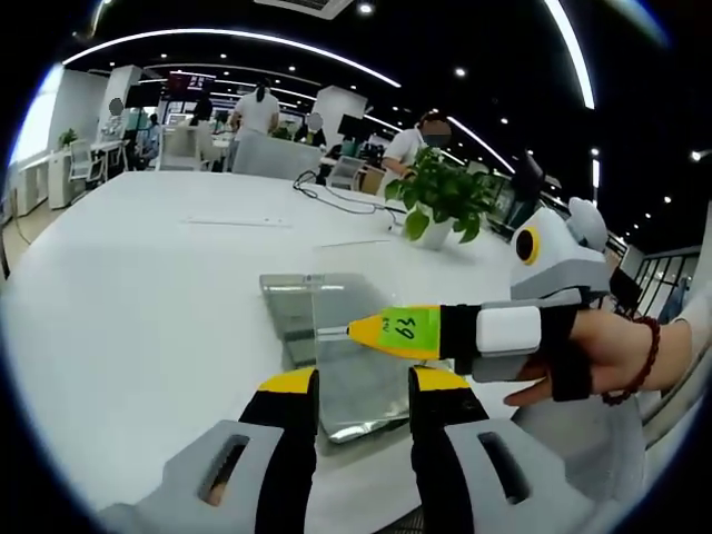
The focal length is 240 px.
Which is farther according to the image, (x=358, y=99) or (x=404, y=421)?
(x=358, y=99)

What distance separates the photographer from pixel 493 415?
21.8cm

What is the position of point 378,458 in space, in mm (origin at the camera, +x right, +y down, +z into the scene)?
(15, 169, 154)

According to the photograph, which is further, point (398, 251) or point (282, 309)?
point (398, 251)

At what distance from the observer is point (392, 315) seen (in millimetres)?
108

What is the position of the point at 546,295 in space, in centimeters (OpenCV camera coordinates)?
(11.7, 1.9, 11.4)

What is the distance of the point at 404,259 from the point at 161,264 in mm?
523

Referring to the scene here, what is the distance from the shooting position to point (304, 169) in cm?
113.9

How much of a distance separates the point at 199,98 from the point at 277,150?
1792mm

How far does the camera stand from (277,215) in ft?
1.91

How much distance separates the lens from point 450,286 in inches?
20.69

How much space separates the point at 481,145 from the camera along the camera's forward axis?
4.72 metres

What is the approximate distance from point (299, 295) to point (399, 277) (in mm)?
252

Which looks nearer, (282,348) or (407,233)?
(282,348)

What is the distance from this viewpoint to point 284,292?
0.929 ft

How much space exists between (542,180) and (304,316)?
234.9 cm

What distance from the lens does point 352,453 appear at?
0.15 m

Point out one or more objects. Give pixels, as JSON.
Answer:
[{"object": "box", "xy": [356, 406]}, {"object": "divider", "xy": [350, 284]}]
